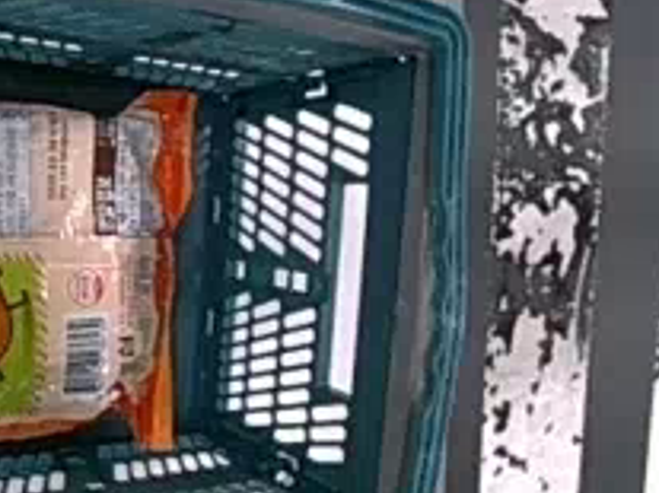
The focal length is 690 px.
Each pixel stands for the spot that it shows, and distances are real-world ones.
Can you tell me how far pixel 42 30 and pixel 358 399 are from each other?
0.604 feet

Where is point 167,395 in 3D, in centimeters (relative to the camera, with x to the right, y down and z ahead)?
(-7.9, 7.3, 32.6)

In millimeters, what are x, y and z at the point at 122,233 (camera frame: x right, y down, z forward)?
(-86, -6, 278)

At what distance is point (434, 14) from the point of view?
0.245 metres

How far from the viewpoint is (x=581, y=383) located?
196.5cm

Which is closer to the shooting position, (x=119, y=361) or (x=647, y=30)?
(x=119, y=361)

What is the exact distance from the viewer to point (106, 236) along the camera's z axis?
0.272 m

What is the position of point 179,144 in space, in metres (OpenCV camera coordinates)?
(-0.071, -0.048, 0.321)

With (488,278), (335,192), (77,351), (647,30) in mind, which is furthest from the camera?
(647,30)

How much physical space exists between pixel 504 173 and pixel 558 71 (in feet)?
0.975

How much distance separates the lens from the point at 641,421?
7.115 ft

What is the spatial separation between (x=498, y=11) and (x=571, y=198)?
51.4 centimetres

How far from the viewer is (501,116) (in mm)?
1674

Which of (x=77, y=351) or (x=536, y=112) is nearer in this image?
(x=77, y=351)

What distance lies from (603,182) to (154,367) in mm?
1811

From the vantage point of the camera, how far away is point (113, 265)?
273 millimetres

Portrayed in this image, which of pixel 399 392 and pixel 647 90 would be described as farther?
pixel 647 90

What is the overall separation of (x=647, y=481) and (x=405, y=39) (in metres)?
2.318

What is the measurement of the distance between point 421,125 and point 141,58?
4.65 inches

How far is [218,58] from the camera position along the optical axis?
282 millimetres

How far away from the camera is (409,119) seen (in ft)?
0.869

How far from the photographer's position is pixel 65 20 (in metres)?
0.224

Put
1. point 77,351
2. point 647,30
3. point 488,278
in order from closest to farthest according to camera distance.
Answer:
point 77,351 < point 488,278 < point 647,30
